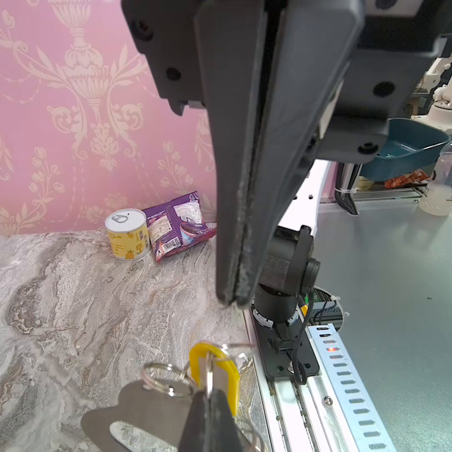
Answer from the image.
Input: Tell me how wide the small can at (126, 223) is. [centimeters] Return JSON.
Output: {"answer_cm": 7.1}
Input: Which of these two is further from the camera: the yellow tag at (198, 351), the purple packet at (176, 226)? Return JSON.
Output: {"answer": "purple packet"}
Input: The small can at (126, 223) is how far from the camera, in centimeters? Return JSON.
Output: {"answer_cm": 52.3}
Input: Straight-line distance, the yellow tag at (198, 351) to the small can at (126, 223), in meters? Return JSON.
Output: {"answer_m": 0.453}
